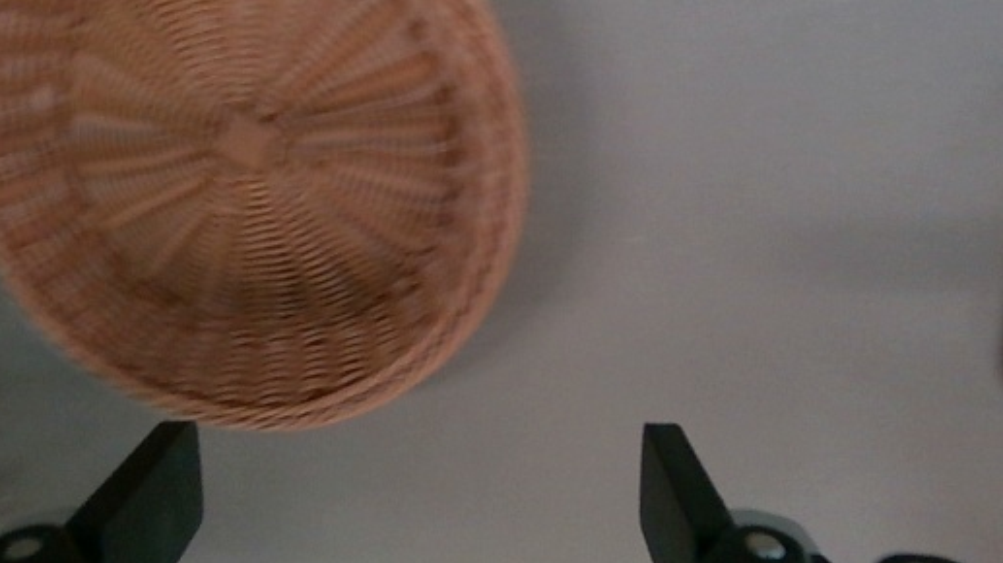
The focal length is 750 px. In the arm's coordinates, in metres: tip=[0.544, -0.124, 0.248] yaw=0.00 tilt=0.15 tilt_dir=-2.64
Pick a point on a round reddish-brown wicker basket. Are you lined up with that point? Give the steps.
Round reddish-brown wicker basket: at (233, 115)
Spot straight below the gripper: (507, 208)
Error right in the picture ~ -0.146 m
Error up in the picture ~ 0.037 m
Picture right, in the arm's axes = (cos(yaw), sin(yaw)) = (cos(0.00), sin(0.00)) = (1.000, 0.000)
Picture up, in the arm's axes = (-sin(yaw), cos(yaw)) = (0.000, 1.000)
Move = error right * picture right + error up * picture up = -0.146 * (1.000, 0.000) + 0.037 * (0.000, 1.000) = (-0.146, 0.037) m
Goal = tip + move = (0.544, -0.124) + (-0.146, 0.037) = (0.398, -0.087) m
Distance to move = sqrt((-0.146)**2 + 0.037**2) = 0.151 m
Lined up (within 0.02 m)? 0.151 >= 0.02, so no
